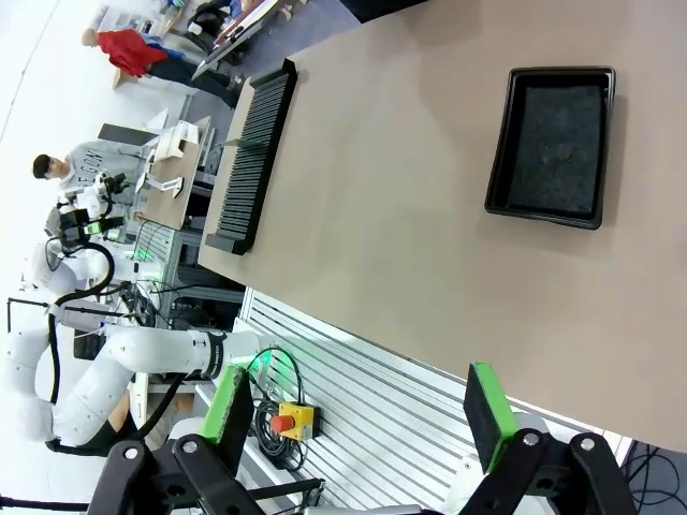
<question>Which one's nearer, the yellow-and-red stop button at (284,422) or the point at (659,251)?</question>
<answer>the point at (659,251)</answer>
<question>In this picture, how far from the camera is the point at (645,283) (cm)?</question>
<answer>29.7 cm</answer>
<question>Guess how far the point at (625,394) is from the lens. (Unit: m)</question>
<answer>0.293 m</answer>
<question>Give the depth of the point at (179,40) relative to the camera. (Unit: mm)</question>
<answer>3401 mm</answer>
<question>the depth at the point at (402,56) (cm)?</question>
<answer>60.1 cm</answer>
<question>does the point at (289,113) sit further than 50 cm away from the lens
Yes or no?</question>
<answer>yes</answer>
